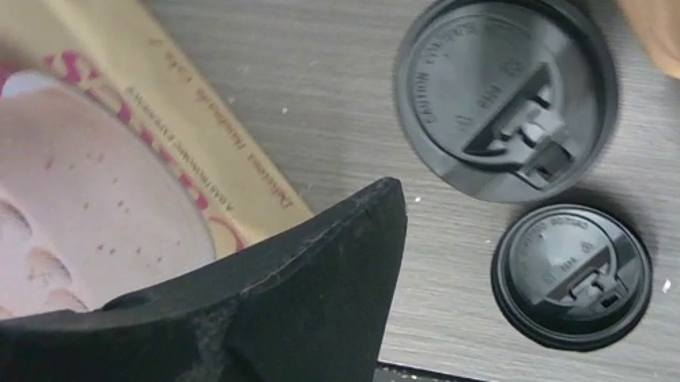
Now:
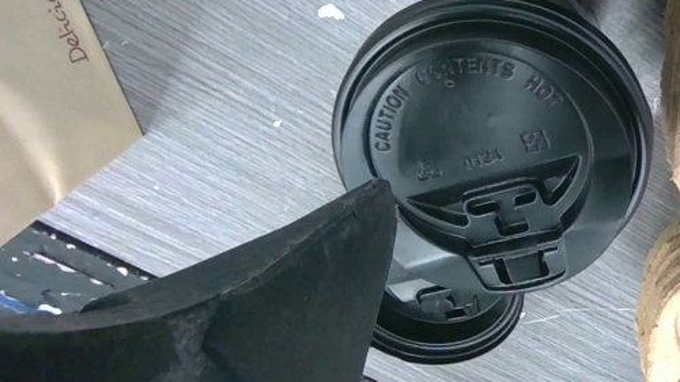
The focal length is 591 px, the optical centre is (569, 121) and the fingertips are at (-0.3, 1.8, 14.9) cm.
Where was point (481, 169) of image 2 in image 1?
[493, 105]
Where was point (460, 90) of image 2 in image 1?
[452, 55]
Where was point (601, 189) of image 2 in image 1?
[570, 76]
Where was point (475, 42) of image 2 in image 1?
[443, 20]
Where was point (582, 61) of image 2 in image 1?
out of view
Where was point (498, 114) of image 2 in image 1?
[481, 59]
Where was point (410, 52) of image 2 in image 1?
[413, 47]
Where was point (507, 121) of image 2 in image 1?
[489, 61]
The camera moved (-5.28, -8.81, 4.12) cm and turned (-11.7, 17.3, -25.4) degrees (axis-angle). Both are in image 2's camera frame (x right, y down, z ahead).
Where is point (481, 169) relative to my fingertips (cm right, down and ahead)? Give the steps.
Same point in image 1: (493, 105)
Lens distortion: small
With the camera's turn undone = (493, 105) rotated by (11.7, -17.3, 25.4) degrees = (343, -100)
Parallax in y = -100 - 169 = -269 px
Pixels from centre = -100 - 121 = -221 px
Depth = (focal length × move down - pixels from centre × move ahead) / parallax = (591 × (-8.81) - (-221) × 4.12) / (-269) = (-5206.71 - (-910.52)) / (-269) = -4296.19 / (-269) = 16.0 cm
Right of the camera = (x - centre x) × depth / focal length = (481 - 569) × 16.0 / 591 = -2.4 cm
Down from the camera = (y - centre y) × depth / focal length = (169 - 121) × 16.0 / 591 = 1.3 cm
From the fingertips = (right, down, depth) - fingertips = (-2.4, 1.3, 16.0) - (-0.3, 1.8, 14.9) = (-2.1, -0.5, 1.1) cm
If I closed now, would that point be between the fingertips? maybe
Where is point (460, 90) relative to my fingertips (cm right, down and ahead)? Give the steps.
Same point in image 1: (452, 55)
Lens distortion: small
With the camera's turn undone = (452, 55) rotated by (11.7, -17.3, 25.4) degrees = (319, -179)
Parallax in y = -179 - 90 = -269 px
Pixels from centre = -179 - 121 = -300 px
Depth = (focal length × move down - pixels from centre × move ahead) / parallax = (591 × (-8.81) - (-300) × 4.12) / (-269) = (-5206.71 - (-1236)) / (-269) = -3970.71 / (-269) = 14.8 cm
Right of the camera = (x - centre x) × depth / focal length = (460 - 569) × 14.8 / 591 = -2.7 cm
Down from the camera = (y - centre y) × depth / focal length = (90 - 121) × 14.8 / 591 = -0.8 cm
From the fingertips = (right, down, depth) - fingertips = (-2.7, -0.8, 14.8) - (-0.3, 1.8, 14.9) = (-2.4, -2.6, -0.1) cm
If I closed now, would that point be between the fingertips? no
